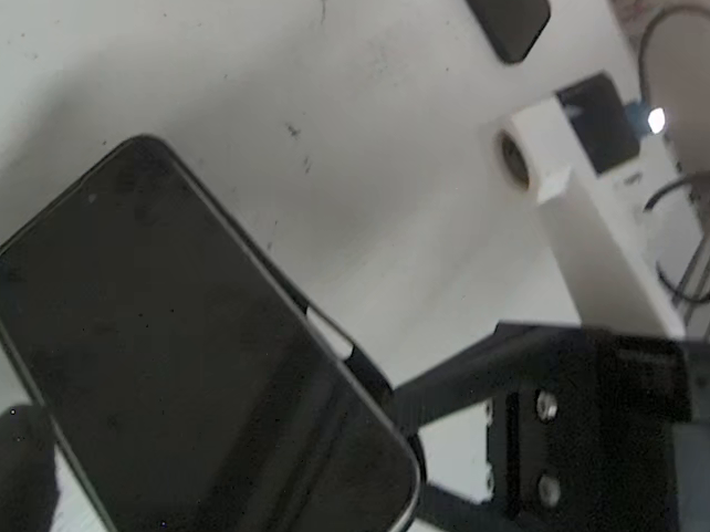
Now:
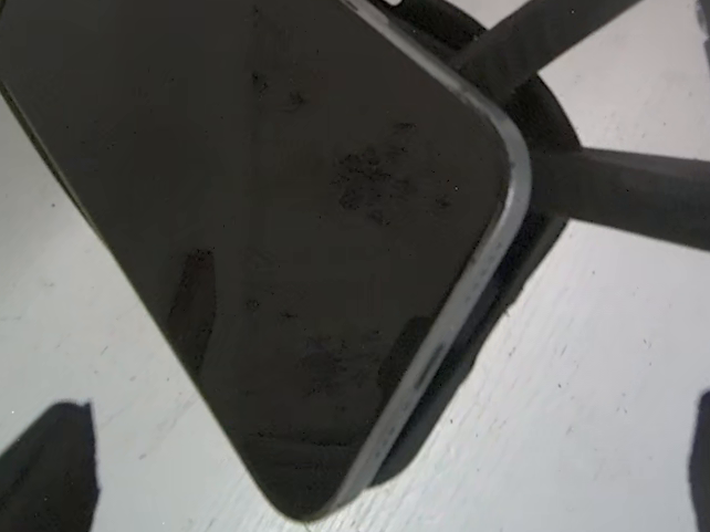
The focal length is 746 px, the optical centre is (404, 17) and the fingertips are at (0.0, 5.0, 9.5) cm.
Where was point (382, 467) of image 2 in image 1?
out of view
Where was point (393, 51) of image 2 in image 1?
[353, 394]
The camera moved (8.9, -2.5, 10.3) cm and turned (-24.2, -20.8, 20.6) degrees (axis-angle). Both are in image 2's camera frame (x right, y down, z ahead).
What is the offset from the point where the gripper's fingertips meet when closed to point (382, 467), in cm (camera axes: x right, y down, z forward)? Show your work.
Match in image 1: out of view, so can't triangulate
Depth ≈ 12.2 cm
Right of the camera ≈ -0.4 cm
Down from the camera ≈ 6.9 cm
From the fingertips = (right, down, depth) - fingertips = (-0.4, 6.9, 12.2) - (0.0, 5.0, 9.5) = (-0.4, 1.9, 2.7) cm
If I closed now, would that point be between the fingertips? no
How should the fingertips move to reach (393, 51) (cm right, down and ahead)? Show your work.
Match in image 1: (353, 394)
Lens distortion: small
Without the rotation = (353, 394) rotated by (24.2, 20.8, -20.6) degrees = (697, 12)
Parallax in x = 697 - 393 = 304 px
Pixels from centre = 697 - 404 = 293 px
Depth = (focal length × move right - pixels from centre × move ahead) / parallax = (746 × 8.9 - 293 × 10.3) / 304 = (6639.4 - 3017.9) / 304 = 3621.5 / 304 = 11.9 cm
Right of the camera = (x - centre x) × depth / focal length = (393 - 404) × 11.9 / 746 = -0.2 cm
Down from the camera = (y - centre y) × depth / focal length = (51 - 17) × 11.9 / 746 = 0.5 cm
From the fingertips = (right, down, depth) - fingertips = (-0.2, 0.5, 11.9) - (0.0, 5.0, 9.5) = (-0.2, -4.5, 2.4) cm
If I closed now, would that point be between the fingertips? no
